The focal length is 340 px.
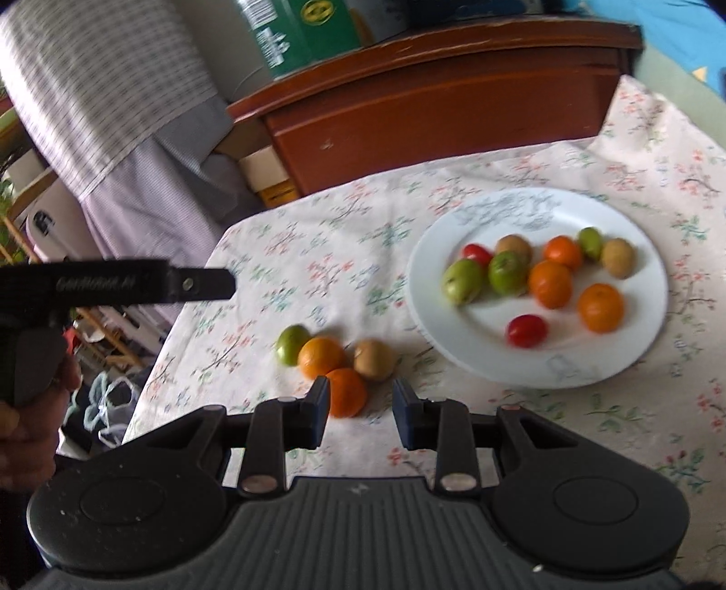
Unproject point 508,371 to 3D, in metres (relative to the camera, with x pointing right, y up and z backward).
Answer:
(0.087, -0.038, -0.179)

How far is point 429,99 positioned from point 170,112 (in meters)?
0.448

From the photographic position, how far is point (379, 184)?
1.252 ft

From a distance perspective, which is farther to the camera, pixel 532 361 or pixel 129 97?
pixel 129 97

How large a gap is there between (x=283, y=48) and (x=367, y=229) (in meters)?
0.223

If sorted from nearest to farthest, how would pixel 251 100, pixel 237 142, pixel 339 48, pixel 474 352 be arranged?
pixel 474 352
pixel 339 48
pixel 251 100
pixel 237 142

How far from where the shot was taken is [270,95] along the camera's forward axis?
12.40 inches

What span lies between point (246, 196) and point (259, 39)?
34.5 cm

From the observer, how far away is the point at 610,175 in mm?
262

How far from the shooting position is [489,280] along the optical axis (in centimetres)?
23.4

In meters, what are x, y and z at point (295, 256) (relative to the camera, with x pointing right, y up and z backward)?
(-0.069, 0.054, -0.365)

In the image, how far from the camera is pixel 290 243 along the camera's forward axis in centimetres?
38.8

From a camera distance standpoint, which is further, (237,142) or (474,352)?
(237,142)

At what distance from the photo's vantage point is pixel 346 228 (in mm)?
358

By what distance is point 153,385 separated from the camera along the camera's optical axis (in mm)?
303

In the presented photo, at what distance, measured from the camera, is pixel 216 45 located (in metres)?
0.553

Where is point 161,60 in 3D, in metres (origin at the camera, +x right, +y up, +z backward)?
(-0.353, 0.440, -0.409)

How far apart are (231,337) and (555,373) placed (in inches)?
10.89

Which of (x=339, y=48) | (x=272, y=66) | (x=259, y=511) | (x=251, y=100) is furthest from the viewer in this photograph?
(x=251, y=100)

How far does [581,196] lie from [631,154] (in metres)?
0.118

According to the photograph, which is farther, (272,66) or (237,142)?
(237,142)

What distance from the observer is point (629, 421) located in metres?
0.138

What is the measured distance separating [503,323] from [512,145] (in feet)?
0.806
